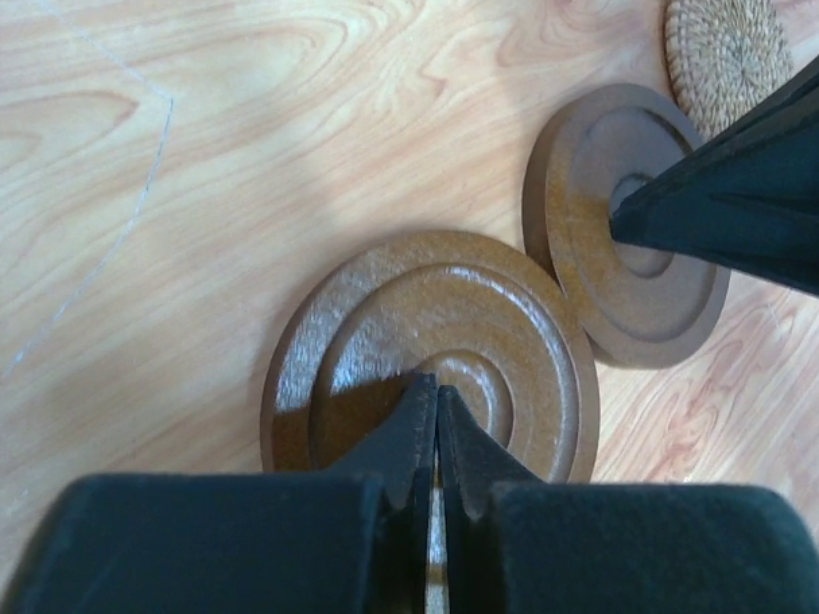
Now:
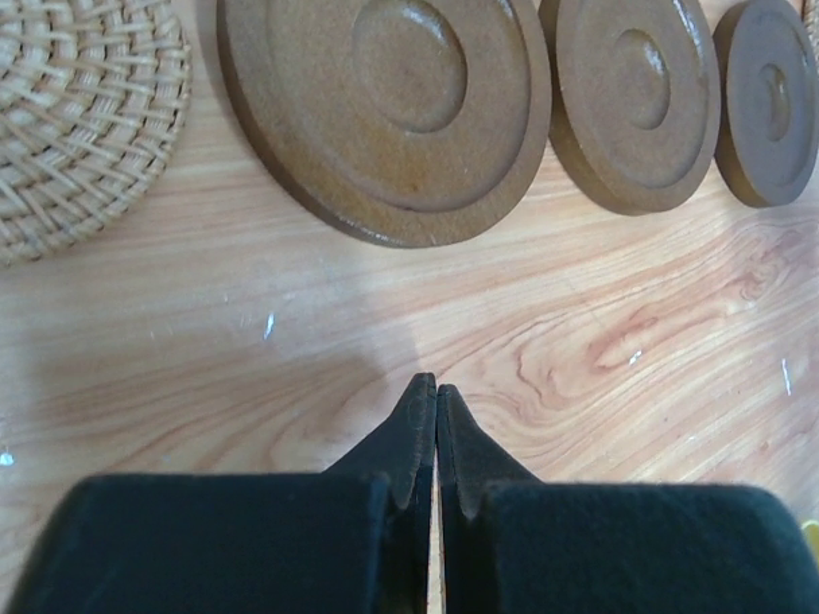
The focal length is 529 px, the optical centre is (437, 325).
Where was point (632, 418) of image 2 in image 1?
out of view
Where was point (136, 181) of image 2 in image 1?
out of view
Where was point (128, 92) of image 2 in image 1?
out of view
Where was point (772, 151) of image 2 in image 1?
[661, 291]
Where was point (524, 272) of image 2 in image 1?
out of view
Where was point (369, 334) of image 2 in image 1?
out of view
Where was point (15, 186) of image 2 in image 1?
out of view
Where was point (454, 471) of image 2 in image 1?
on the gripper
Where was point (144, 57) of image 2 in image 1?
out of view
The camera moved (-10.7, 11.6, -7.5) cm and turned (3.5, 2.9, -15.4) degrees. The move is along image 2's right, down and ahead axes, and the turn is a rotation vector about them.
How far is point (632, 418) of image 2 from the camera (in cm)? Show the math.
Same point in image 1: out of view, so can't triangulate
Depth by eye ≈ 23.9 cm
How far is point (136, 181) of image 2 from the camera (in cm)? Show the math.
Same point in image 1: out of view, so can't triangulate
Depth by eye ≈ 12.1 cm
